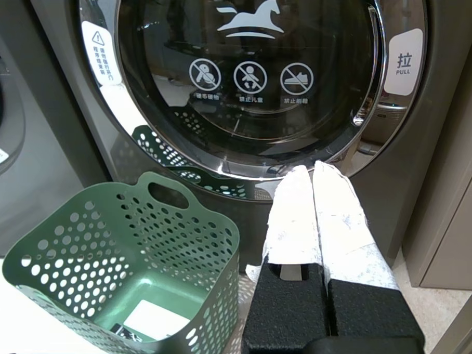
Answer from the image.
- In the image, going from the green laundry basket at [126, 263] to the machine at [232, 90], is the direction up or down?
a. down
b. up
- b
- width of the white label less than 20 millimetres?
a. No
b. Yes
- a
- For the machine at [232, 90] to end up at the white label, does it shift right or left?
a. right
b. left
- a
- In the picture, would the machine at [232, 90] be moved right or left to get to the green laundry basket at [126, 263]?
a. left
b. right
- a
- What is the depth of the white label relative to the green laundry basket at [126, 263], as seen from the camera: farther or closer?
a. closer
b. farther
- a
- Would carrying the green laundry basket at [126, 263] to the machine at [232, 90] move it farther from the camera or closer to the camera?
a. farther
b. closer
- b
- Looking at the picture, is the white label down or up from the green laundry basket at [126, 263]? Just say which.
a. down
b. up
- b
